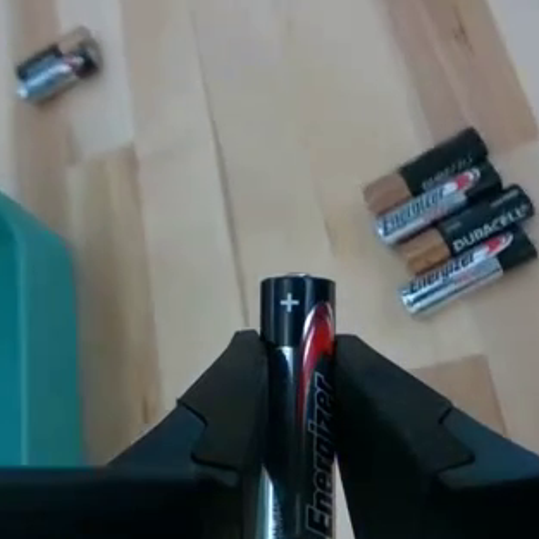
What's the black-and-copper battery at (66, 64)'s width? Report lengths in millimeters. 25 mm
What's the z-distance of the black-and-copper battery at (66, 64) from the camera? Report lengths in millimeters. 314 mm
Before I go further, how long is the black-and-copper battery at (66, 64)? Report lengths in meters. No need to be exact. 0.05 m
